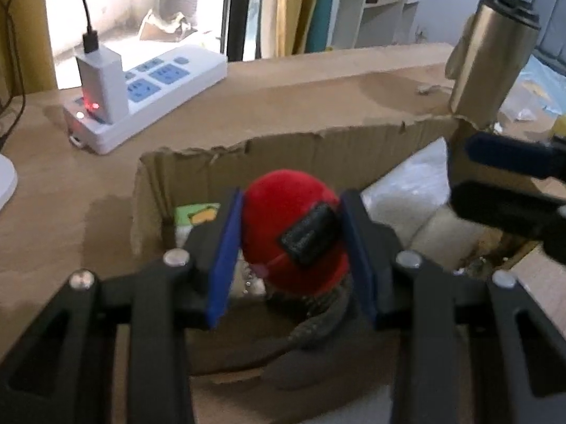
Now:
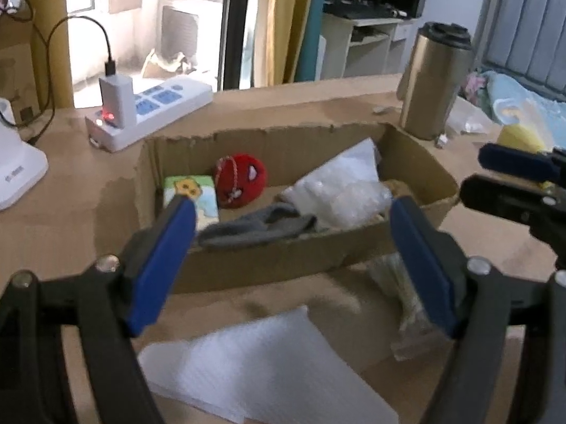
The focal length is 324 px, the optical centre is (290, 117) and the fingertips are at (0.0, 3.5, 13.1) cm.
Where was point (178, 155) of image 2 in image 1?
[192, 175]
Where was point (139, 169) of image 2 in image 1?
[136, 195]
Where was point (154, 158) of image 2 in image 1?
[157, 180]
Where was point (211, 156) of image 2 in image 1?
[242, 172]
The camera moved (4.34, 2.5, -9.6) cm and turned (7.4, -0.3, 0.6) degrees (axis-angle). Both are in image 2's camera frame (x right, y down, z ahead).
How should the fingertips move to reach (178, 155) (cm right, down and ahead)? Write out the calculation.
Match in image 1: (192, 175)
Lens distortion: small
Corrected for the turn = (192, 175) rotated by (-7.4, 0.3, -0.6) degrees = (192, 220)
Parallax in y = 220 - 155 = 65 px
Pixels from centre = 220 - 117 = 103 px
Depth = (focal length × move down - pixels from centre × move ahead) / parallax = (324 × 2.5 - 103 × (-9.6)) / 65 = (810 - (-988.8)) / 65 = 1798.8 / 65 = 27.7 cm
Right of the camera ≈ -10.0 cm
Down from the camera ≈ 3.4 cm
From the fingertips = (right, down, depth) - fingertips = (-10.0, 3.4, 27.7) - (0.0, 3.5, 13.1) = (-10.0, -0.1, 14.6) cm
Would the fingertips close on that exact spot? no
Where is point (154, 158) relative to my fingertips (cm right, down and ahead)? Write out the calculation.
Match in image 1: (157, 180)
Lens distortion: small
Corrected for the turn = (157, 180) rotated by (-7.4, 0.3, -0.6) degrees = (155, 226)
Parallax in y = 226 - 158 = 68 px
Pixels from centre = 226 - 117 = 109 px
Depth = (focal length × move down - pixels from centre × move ahead) / parallax = (324 × 2.5 - 109 × (-9.6)) / 68 = (810 - (-1046.4)) / 68 = 1856.4 / 68 = 27.3 cm
Right of the camera ≈ -12.4 cm
Down from the camera ≈ 3.7 cm
From the fingertips = (right, down, depth) - fingertips = (-12.4, 3.7, 27.3) - (0.0, 3.5, 13.1) = (-12.4, 0.2, 14.2) cm
Would the fingertips close on that exact spot? no
